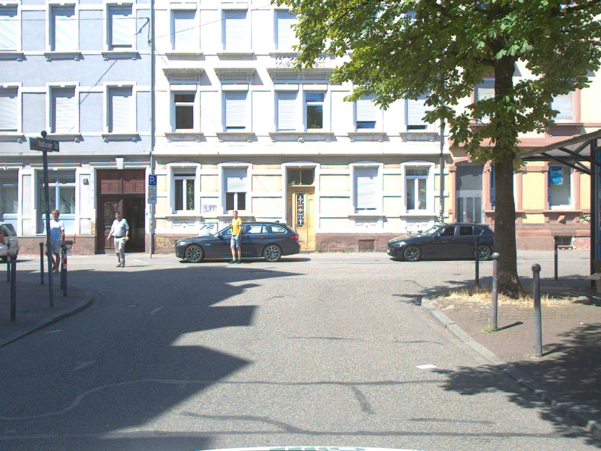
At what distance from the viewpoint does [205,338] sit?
804 cm

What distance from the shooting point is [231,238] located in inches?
886

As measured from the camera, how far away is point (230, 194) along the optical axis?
2841 centimetres

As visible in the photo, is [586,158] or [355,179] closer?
[586,158]

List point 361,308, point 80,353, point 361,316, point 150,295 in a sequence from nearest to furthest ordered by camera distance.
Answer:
point 80,353, point 361,316, point 361,308, point 150,295

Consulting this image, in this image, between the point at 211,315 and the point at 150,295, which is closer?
the point at 211,315

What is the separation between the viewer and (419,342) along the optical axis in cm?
776

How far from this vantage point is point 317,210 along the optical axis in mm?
27851

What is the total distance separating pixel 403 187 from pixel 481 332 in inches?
785

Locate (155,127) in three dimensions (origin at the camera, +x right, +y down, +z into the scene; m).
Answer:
(-6.63, -4.30, 27.63)

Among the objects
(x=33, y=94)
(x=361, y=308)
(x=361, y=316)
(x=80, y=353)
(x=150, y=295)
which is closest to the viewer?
(x=80, y=353)

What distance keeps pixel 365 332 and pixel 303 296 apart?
378cm

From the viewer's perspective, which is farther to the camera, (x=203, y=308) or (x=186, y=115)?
(x=186, y=115)

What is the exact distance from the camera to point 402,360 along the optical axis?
6806 millimetres

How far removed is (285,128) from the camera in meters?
28.0

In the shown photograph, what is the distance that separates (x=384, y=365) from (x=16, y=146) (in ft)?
84.0

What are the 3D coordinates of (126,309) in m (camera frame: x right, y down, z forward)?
(-3.17, 1.45, 10.98)

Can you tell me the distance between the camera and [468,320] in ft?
29.3

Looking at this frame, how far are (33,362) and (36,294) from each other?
630 centimetres

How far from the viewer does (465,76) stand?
1232 centimetres

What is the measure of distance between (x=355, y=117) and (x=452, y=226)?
695 centimetres

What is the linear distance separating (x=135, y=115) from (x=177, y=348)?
21862mm

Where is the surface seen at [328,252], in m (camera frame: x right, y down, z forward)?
(1.27, 1.18, 27.49)
